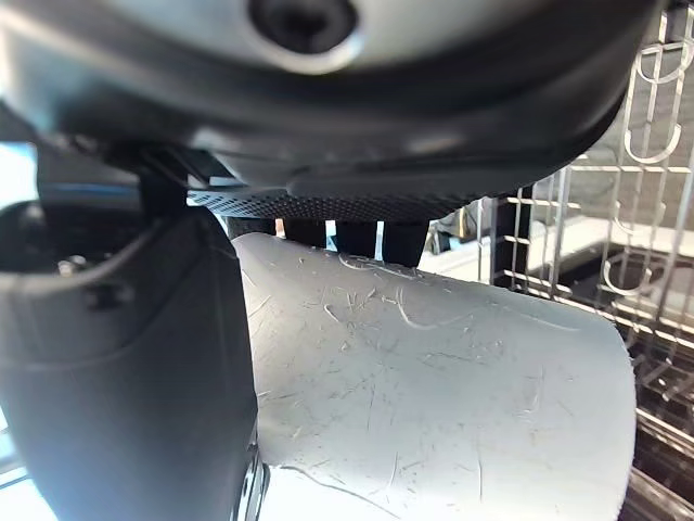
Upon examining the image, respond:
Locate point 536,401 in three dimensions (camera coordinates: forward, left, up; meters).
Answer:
(0.080, -0.046, -0.031)

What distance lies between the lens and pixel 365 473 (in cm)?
7.1

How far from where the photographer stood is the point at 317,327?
0.09 metres

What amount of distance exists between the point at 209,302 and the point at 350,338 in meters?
0.04

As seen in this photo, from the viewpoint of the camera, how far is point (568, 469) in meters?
0.07

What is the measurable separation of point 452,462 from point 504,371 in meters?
0.03

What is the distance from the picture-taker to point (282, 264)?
10.1 cm

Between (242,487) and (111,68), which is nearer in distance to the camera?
(111,68)

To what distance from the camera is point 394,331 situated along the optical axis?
0.288 feet

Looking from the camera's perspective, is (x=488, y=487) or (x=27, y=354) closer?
(x=27, y=354)

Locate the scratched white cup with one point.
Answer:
(434,392)

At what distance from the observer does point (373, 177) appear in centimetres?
6.3

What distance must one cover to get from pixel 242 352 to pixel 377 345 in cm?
3.6

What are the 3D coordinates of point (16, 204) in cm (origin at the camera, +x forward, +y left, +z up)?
(4.5, 4.5, 0.9)

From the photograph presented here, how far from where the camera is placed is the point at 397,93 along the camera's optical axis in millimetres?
47

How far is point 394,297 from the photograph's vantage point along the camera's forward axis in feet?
0.30
